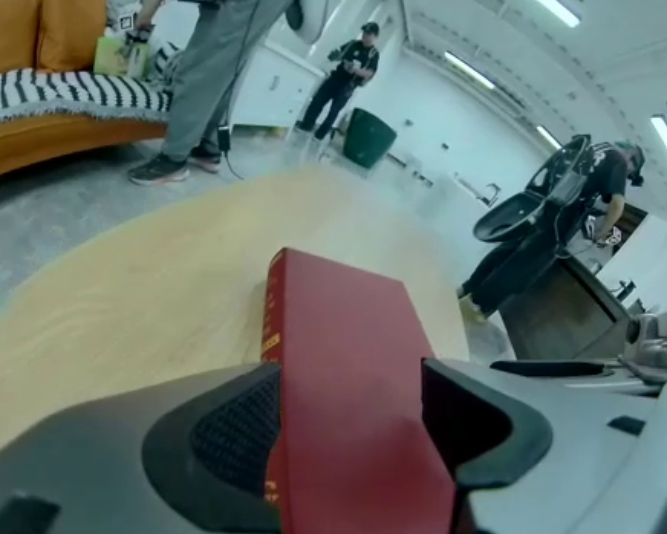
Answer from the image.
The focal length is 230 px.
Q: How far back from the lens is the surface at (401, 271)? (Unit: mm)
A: Around 441 mm.
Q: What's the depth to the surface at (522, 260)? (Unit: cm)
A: Maybe 115.5 cm.
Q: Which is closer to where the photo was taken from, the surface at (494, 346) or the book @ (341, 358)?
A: Should be the book @ (341, 358).
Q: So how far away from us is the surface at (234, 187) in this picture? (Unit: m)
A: It's roughly 0.360 m from the lens.
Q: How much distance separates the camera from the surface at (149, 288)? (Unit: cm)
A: Depth: 18.5 cm.
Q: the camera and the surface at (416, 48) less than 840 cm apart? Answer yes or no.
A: yes
